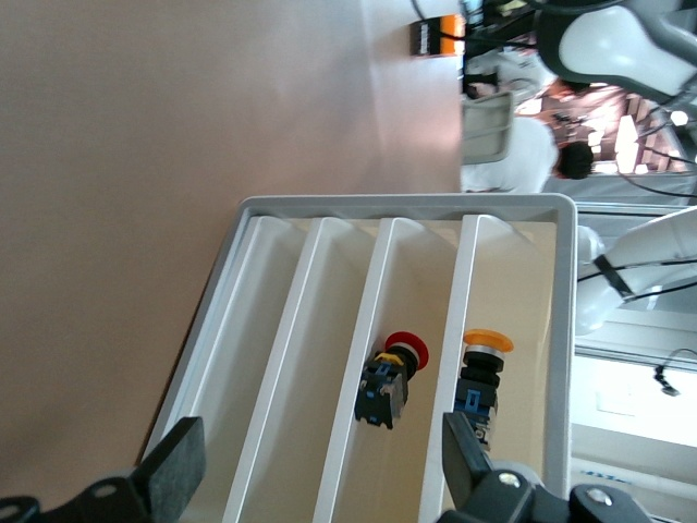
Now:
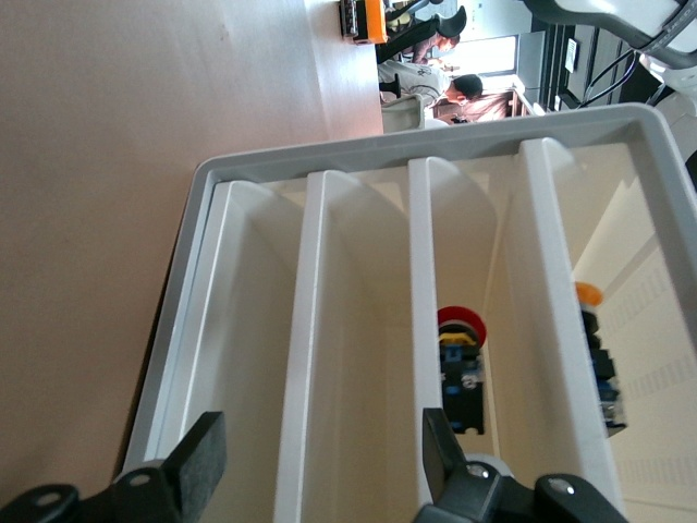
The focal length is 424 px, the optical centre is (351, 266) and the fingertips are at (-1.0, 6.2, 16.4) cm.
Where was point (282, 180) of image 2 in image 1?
[298, 218]
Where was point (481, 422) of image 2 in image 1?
[390, 420]
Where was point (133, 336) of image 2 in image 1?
[177, 326]
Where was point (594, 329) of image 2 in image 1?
[498, 370]
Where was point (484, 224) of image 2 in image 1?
[448, 268]
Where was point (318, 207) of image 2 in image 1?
[312, 247]
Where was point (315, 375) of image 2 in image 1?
[295, 367]
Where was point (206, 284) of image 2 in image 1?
[230, 293]
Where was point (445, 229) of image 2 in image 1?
[414, 269]
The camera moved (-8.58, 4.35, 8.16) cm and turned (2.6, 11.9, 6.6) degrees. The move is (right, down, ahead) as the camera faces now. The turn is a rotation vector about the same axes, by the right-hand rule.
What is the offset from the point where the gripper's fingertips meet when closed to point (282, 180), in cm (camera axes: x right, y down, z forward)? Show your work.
Same point in image 1: (298, 218)
Lens distortion: small
With the camera's turn undone = (298, 218) rotated by (-2.6, -11.9, -6.6) degrees = (201, 247)
Parallax in x = 201 - 282 = -81 px
Pixels from centre = 201 - 351 = -150 px
Depth = (focal length * move right - pixels from centre * move ahead) / parallax = (424 * (-8.58) - (-150) * 8.16) / (-81) = (-3637.92 - (-1224)) / (-81) = -2413.92 / (-81) = 29.8 cm
Right of the camera = (x - centre x) * depth / focal length = (282 - 351) * 29.8 / 424 = -4.8 cm
Down from the camera = (y - centre y) * depth / focal length = (180 - 266) * 29.8 / 424 = -6.0 cm
Offset = (right, down, depth) - fingertips = (-4.8, -6.0, 29.8) - (-1.0, 6.2, 16.4) = (-3.8, -12.2, 13.4) cm
Between the fingers? no
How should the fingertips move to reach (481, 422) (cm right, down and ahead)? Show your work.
Same point in image 1: (390, 420)
Lens distortion: small
With the camera's turn undone = (390, 420) rotated by (-2.6, -11.9, -6.6) degrees = (321, 441)
Parallax in x = 321 - 481 = -160 px
Pixels from centre = 321 - 351 = -30 px
Depth = (focal length * move right - pixels from centre * move ahead) / parallax = (424 * (-8.58) - (-30) * 8.16) / (-160) = (-3637.92 - (-244.8)) / (-160) = -3393.12 / (-160) = 21.2 cm
Right of the camera = (x - centre x) * depth / focal length = (481 - 351) * 21.2 / 424 = 6.5 cm
Down from the camera = (y - centre y) * depth / focal length = (422 - 266) * 21.2 / 424 = 7.8 cm
Offset = (right, down, depth) - fingertips = (6.5, 7.8, 21.2) - (-1.0, 6.2, 16.4) = (7.5, 1.6, 4.8) cm
Between the fingers? no
